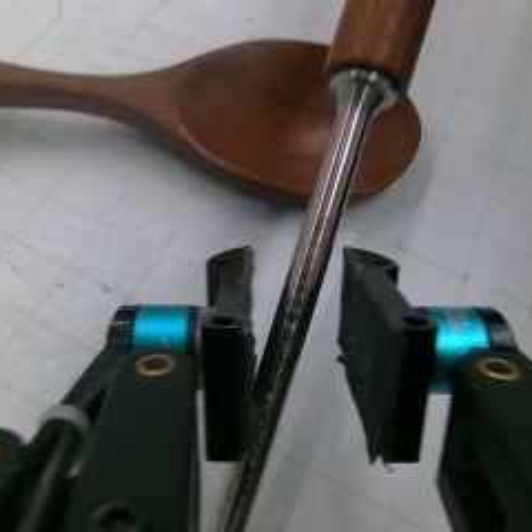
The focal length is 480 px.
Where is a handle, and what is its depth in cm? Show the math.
Position in the image: (382, 25)
Endpoints: (337, 26), (419, 47)
Size in the image = √((419 − 337)² + (47 − 26)²) = 85 px
Real size ≈ 2.0 cm
Depth = focal length × real size ÷ size in the image = 480 × 2.0 ÷ 85 = 11.3 cm
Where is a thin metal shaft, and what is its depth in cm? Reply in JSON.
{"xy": [362, 89], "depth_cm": 11.0}
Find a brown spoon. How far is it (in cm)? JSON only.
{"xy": [236, 105], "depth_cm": 17.8}
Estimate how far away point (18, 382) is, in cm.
13.9
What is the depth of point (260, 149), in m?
0.168
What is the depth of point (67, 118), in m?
0.188
